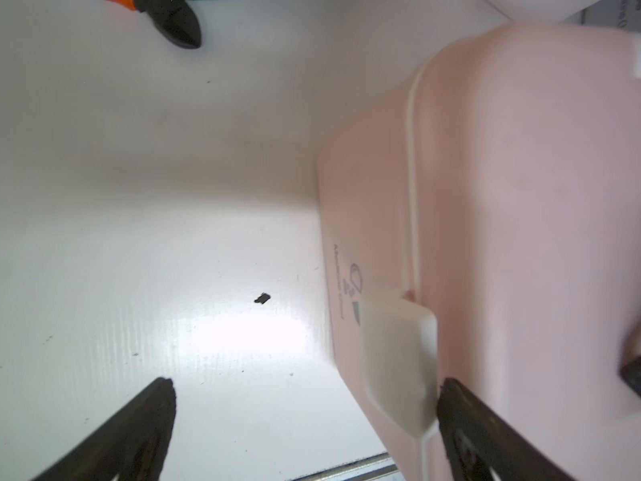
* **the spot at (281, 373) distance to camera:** 23.4 cm
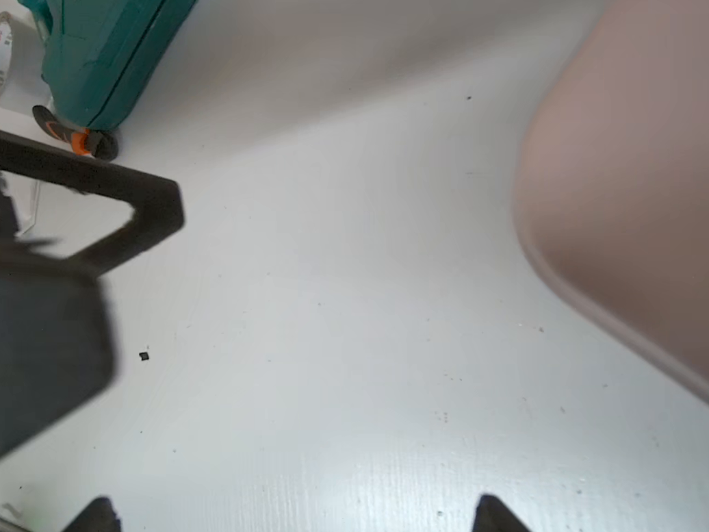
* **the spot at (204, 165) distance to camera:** 34.2 cm
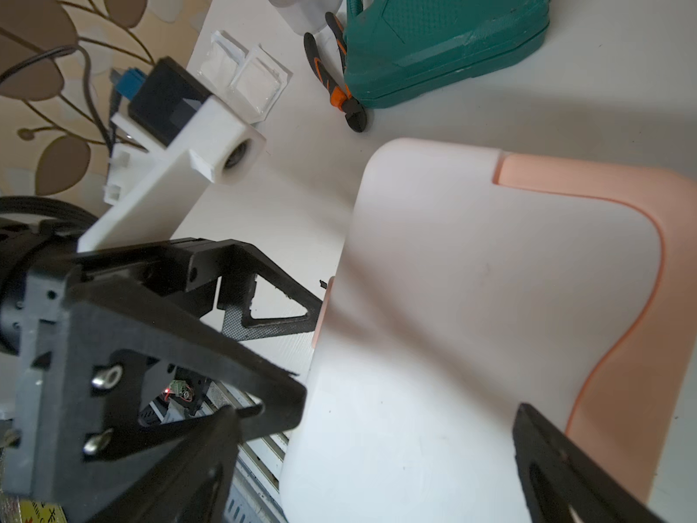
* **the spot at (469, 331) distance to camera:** 13.1 cm
